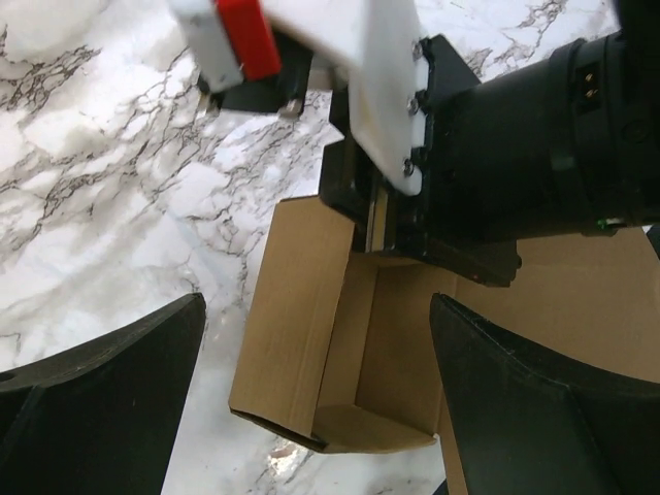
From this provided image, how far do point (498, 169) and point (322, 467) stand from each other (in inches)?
8.59

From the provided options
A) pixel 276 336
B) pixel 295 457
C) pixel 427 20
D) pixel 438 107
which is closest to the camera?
pixel 438 107

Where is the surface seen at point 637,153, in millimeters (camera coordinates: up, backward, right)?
(25, -99, 75)

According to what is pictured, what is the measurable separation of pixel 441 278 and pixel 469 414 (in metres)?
0.141

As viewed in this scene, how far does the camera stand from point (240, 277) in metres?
0.267

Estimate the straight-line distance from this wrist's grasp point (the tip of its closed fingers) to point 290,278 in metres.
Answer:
0.041

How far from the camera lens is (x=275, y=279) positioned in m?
0.195

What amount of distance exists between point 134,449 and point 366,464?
0.652 feet

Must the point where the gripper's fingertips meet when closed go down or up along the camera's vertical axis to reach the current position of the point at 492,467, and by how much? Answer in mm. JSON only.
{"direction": "down", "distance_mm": 31}

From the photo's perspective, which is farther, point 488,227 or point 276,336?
point 276,336

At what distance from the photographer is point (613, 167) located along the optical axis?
10.3 centimetres

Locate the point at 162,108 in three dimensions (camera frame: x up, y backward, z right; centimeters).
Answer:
(9.9, -27.7, -11.8)

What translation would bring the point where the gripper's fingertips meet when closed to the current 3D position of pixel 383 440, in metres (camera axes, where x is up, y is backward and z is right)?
(-0.075, -0.050, 0.031)

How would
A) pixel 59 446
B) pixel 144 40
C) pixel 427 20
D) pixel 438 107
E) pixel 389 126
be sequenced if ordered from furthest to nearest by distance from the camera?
pixel 427 20
pixel 144 40
pixel 438 107
pixel 389 126
pixel 59 446

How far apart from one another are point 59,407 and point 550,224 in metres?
0.132

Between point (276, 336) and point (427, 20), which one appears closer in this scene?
point (276, 336)

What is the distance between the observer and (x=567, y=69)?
10.9cm

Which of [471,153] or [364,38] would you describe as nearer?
[364,38]

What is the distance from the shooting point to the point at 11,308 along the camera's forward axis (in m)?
0.236

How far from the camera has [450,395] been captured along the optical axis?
4.94 inches

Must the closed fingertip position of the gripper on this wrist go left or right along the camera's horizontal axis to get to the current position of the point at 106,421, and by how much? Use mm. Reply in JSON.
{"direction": "left", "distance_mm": 43}

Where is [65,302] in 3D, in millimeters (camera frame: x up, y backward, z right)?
(-30, -242, -162)

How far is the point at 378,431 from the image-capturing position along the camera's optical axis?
214 millimetres

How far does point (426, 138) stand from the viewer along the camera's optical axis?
0.410 feet

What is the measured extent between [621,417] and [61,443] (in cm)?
9.0

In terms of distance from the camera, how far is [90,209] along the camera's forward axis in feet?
0.837

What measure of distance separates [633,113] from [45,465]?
0.144 meters
